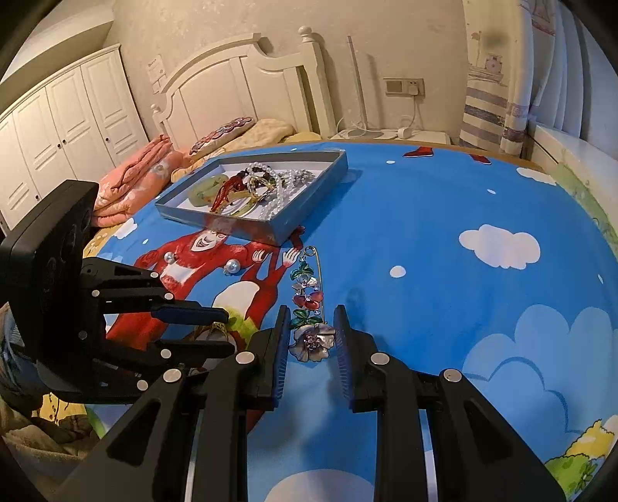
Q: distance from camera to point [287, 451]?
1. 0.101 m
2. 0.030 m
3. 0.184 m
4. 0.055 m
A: 1
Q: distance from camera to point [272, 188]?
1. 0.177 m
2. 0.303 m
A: 2
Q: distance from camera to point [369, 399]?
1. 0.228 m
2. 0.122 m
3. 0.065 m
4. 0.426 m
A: 3
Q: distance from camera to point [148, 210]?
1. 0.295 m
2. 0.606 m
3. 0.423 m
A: 3
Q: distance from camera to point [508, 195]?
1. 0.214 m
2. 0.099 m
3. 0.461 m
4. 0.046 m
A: 1
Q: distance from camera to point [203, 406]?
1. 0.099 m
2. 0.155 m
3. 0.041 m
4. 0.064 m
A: 4
